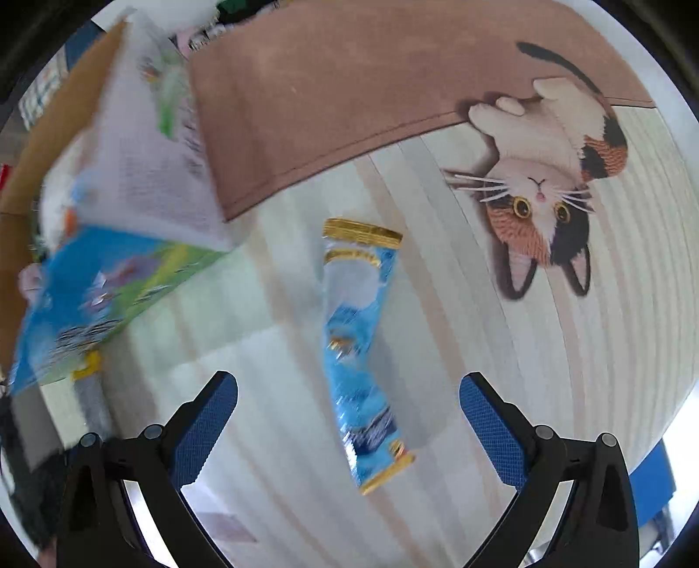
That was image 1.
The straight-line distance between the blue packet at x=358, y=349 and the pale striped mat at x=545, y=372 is 141 millimeters.
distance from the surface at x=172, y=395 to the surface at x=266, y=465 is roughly 96 millimeters
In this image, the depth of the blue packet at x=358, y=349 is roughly 145 millimeters.
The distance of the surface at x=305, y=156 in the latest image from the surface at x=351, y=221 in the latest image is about 61 millimeters.
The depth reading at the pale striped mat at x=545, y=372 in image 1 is 152 millimeters.
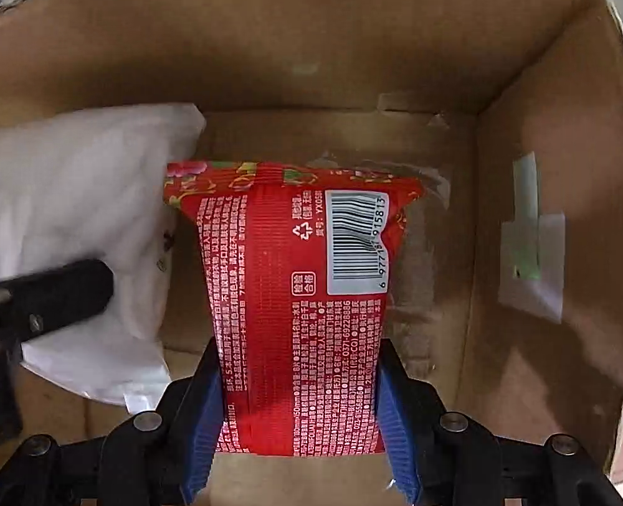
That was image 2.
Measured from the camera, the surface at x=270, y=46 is 116 millimeters away.
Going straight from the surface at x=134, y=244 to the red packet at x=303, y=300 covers 58 millimeters.
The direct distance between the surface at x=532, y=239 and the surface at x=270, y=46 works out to 105 millimeters.
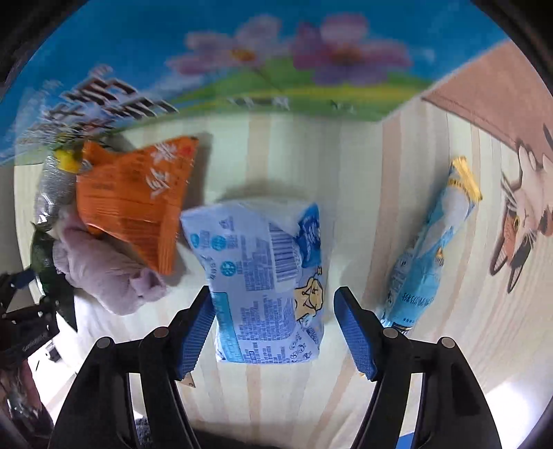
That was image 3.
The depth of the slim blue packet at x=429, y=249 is 100 millimeters.
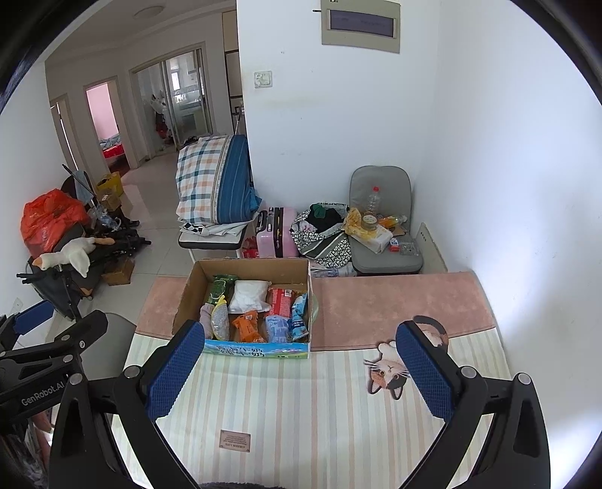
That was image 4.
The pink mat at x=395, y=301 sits 665 millimeters from the camera.
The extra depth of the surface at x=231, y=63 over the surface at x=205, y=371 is 2078 millimeters.
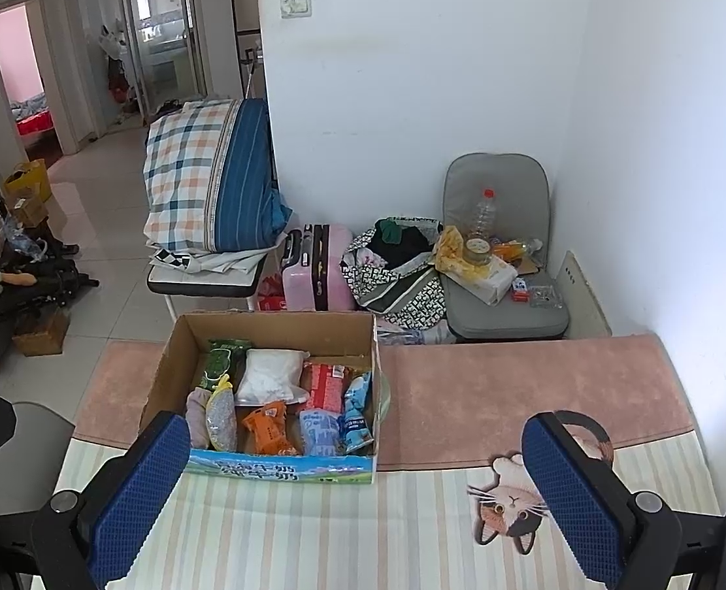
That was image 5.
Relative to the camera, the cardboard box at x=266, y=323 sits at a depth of 664 millimeters.
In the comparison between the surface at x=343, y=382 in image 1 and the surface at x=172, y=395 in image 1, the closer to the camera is the surface at x=343, y=382 in image 1.
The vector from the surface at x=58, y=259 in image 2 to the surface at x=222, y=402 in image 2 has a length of 71 millimeters.
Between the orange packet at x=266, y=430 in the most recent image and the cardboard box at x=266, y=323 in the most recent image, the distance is 185 millimeters.
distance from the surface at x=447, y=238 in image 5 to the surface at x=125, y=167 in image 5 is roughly 3173 millimeters
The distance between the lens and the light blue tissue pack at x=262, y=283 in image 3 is 91 millimeters.
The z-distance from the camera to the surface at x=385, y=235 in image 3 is 117 millimeters.
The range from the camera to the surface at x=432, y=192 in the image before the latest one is 1054 millimeters.
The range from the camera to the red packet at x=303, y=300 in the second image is 105 millimeters.
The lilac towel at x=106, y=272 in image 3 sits 113 millimeters from the camera.
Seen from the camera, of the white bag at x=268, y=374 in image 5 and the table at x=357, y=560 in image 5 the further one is the white bag.
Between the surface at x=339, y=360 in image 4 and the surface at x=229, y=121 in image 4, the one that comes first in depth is the surface at x=339, y=360 in image 4.
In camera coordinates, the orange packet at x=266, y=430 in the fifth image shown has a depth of 562 millimeters.
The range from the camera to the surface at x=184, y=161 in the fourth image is 1271 millimeters.
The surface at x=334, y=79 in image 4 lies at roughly 878 millimeters from the camera.
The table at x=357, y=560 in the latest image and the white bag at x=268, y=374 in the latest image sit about 319 millimeters from each other.
